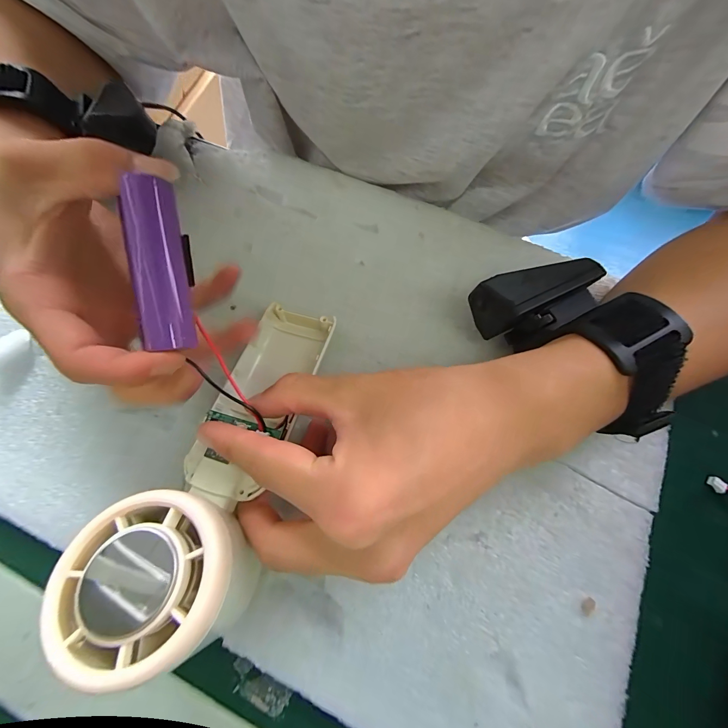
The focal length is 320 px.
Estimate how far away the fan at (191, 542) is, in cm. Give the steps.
Edges: (335, 320), (46, 662)
Real size ~ 20.7 cm
Size in pixels = sqrt((335 - 46)**2 + (662 - 320)**2) = 448 px
Distance = focal length * real size / size in pixels = 320 * 20.7 / 448 = 14.8 cm
